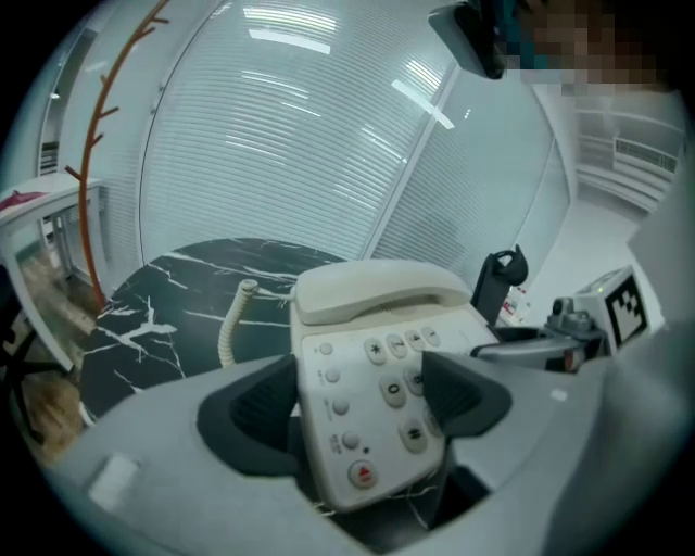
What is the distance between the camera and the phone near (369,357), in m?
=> 0.099 m
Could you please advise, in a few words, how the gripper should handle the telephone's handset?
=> Grip gently mid-handle and lift slowly.
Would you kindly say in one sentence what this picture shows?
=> A fisheye view past a gripper's dark jaws shows a cream push-button desk telephone on a dark, white-veined table in a room with blinds behind glass panels and a branched coat stand.
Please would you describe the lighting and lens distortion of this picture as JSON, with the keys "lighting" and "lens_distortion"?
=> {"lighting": "bright indoor lighting", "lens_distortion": "strong fisheye curvature with dark corners"}
